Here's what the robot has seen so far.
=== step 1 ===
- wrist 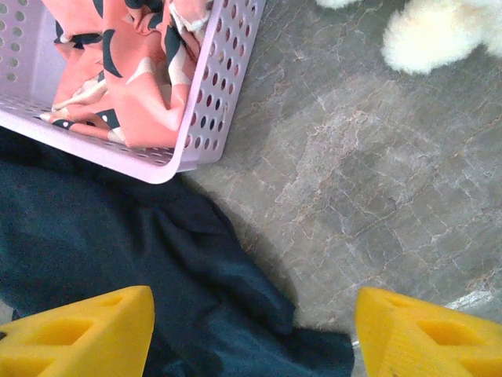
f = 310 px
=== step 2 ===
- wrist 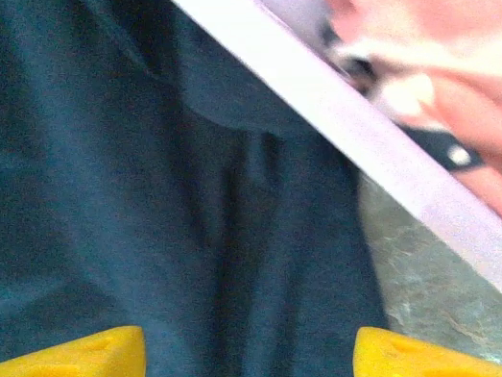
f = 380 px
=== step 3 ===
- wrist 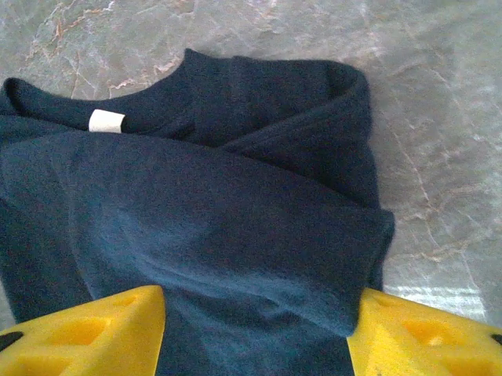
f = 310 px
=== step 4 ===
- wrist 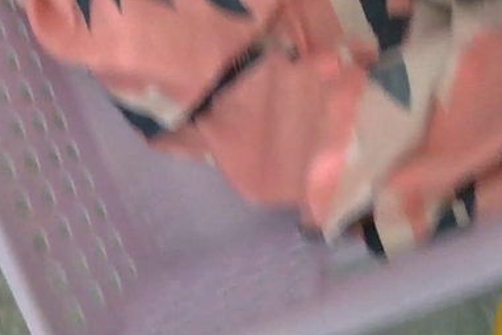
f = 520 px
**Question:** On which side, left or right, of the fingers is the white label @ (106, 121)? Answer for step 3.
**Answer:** Left

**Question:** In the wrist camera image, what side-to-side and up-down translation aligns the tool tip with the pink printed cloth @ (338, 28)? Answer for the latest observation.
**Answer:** 40 millimeters right, 13 millimeters up

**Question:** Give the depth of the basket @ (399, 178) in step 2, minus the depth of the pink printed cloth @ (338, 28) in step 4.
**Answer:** -124 millimeters

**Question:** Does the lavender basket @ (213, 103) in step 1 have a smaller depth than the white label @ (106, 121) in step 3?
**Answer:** No

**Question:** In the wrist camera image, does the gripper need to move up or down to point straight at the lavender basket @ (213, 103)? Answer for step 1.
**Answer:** Up

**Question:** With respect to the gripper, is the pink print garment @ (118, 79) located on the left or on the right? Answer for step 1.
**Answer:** Left

